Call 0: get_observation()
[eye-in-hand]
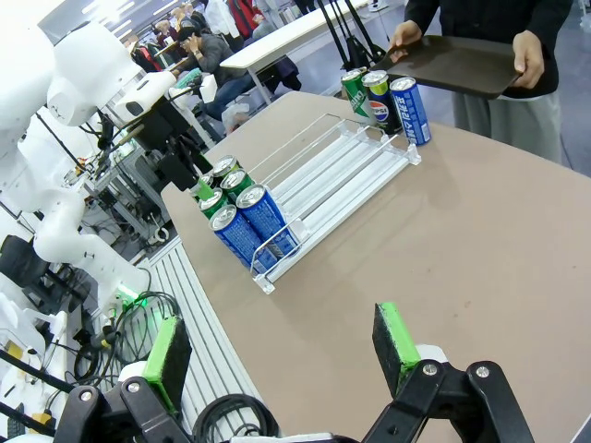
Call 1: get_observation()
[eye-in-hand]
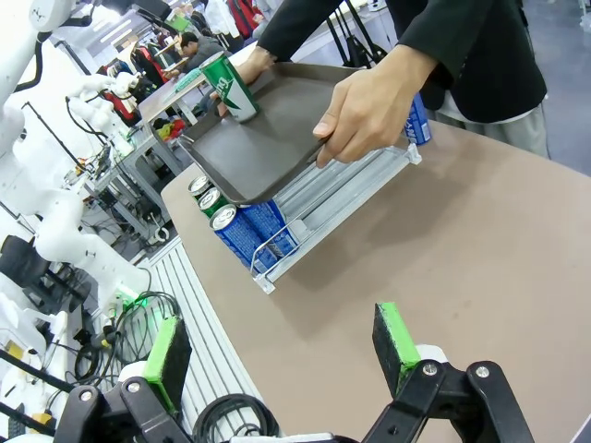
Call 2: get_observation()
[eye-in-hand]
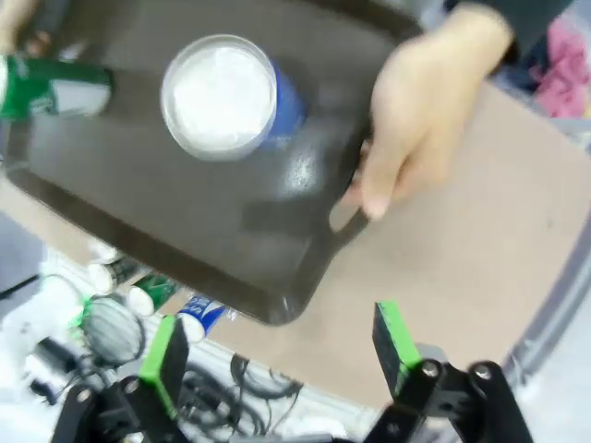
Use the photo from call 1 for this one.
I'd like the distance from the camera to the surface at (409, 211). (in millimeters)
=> 532 millimeters
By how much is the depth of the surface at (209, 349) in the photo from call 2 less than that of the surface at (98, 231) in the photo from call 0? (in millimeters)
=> 2202 millimeters
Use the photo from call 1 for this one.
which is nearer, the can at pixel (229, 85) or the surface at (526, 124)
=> the can at pixel (229, 85)
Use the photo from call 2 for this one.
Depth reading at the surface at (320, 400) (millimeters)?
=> 767 millimeters
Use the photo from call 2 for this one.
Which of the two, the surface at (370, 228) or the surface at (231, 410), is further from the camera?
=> the surface at (231, 410)
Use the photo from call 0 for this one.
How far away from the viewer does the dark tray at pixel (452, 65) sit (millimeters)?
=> 655 millimeters
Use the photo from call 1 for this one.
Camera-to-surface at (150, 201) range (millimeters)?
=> 2826 millimeters
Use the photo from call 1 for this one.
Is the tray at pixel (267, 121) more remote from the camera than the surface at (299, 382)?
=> yes
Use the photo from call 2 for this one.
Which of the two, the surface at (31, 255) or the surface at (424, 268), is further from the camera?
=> the surface at (31, 255)
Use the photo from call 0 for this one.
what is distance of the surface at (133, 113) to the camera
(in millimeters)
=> 399 millimeters
